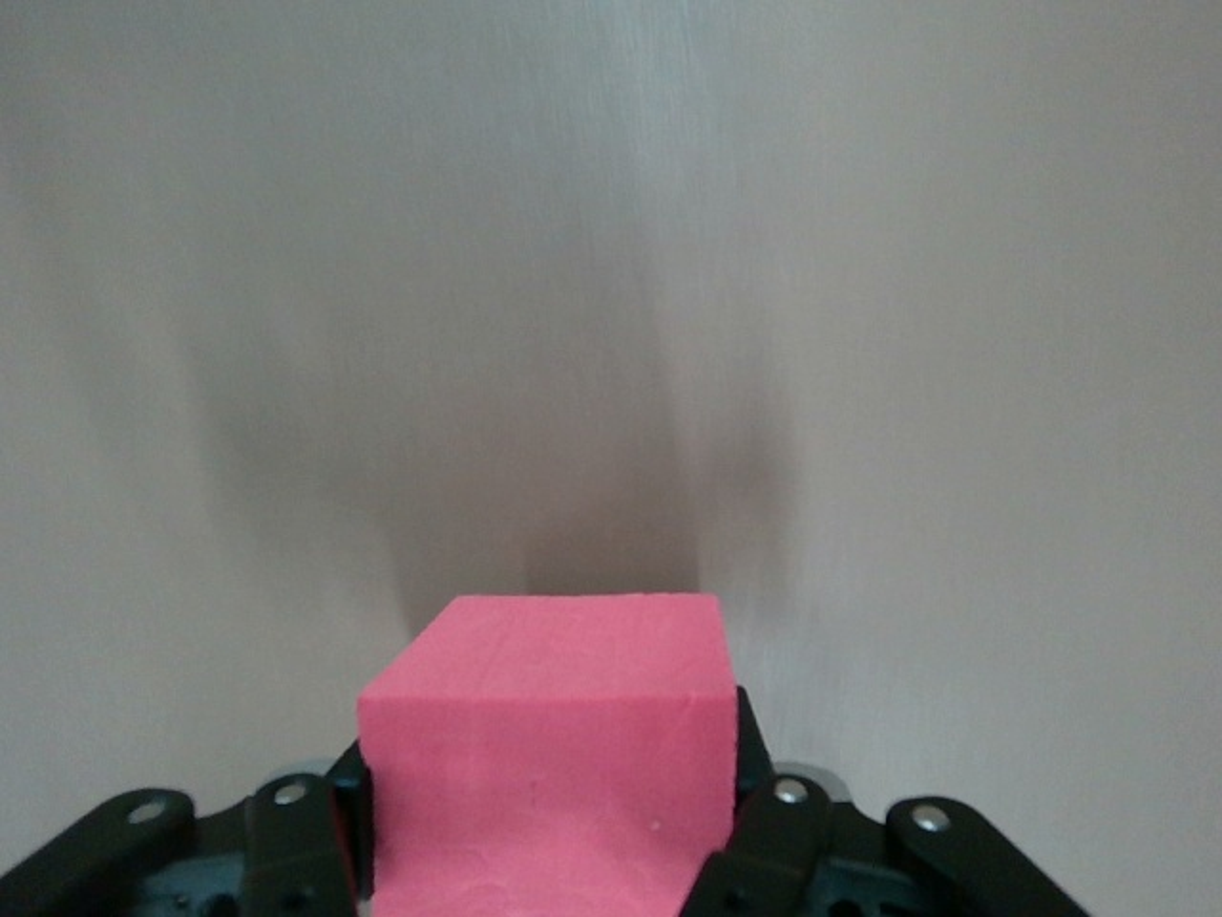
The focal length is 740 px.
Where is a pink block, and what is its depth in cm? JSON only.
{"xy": [548, 740], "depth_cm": 11.6}
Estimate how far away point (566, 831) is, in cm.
11.8
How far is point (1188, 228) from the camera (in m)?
0.17
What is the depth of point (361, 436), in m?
0.18
